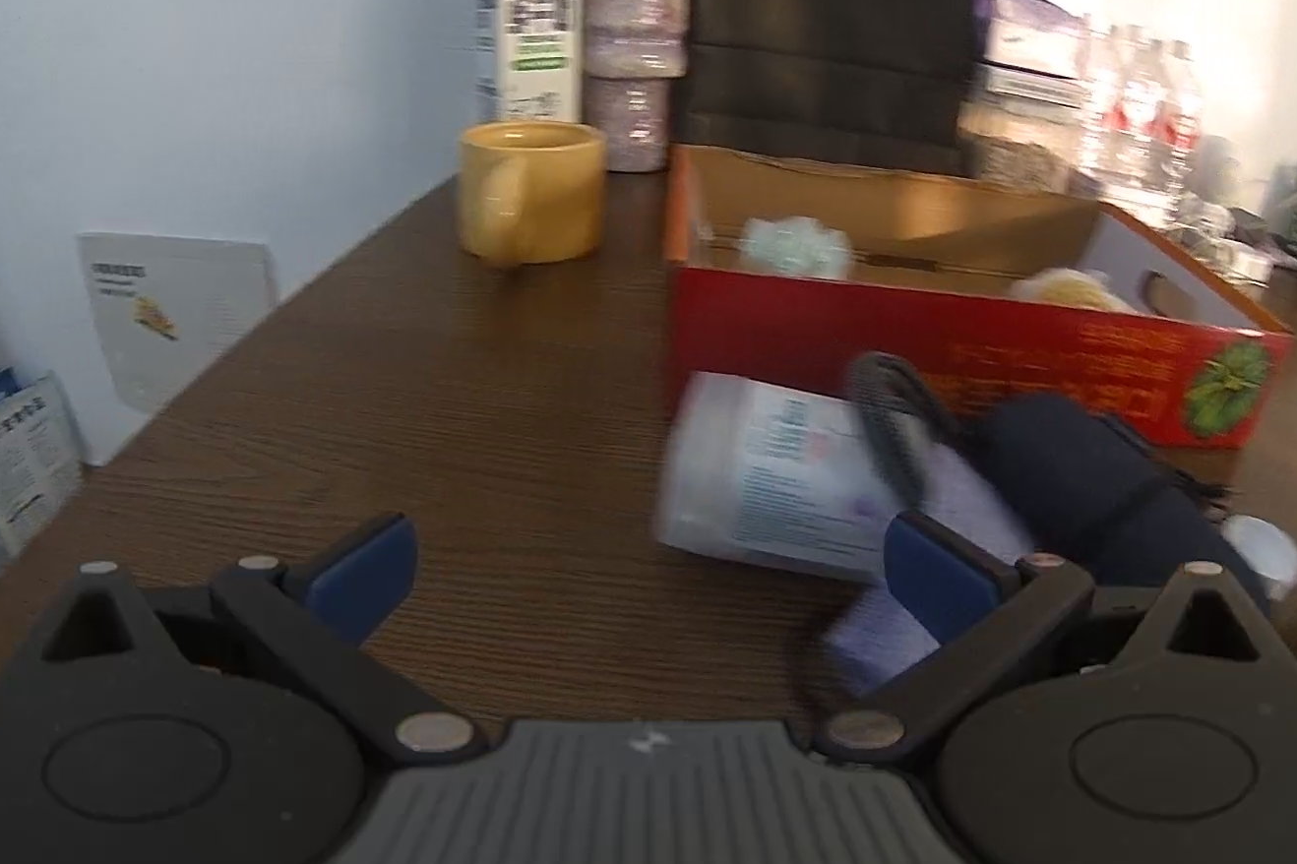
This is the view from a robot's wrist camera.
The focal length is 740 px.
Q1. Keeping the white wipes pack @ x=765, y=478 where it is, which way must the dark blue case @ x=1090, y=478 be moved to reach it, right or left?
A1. left

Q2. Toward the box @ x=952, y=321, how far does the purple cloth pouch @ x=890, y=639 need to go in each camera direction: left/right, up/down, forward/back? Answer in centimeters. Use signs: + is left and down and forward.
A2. [-7, -7, 15]

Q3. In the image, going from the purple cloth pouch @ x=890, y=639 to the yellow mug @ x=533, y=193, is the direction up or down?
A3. up

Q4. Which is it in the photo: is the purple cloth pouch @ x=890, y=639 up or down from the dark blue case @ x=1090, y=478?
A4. down

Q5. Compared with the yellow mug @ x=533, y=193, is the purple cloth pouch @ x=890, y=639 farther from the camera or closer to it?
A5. closer

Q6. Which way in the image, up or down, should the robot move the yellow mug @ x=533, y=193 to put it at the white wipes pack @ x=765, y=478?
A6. down

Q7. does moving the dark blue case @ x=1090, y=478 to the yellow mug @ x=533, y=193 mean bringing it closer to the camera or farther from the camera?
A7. farther

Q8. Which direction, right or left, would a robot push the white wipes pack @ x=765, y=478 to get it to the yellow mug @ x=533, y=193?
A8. left

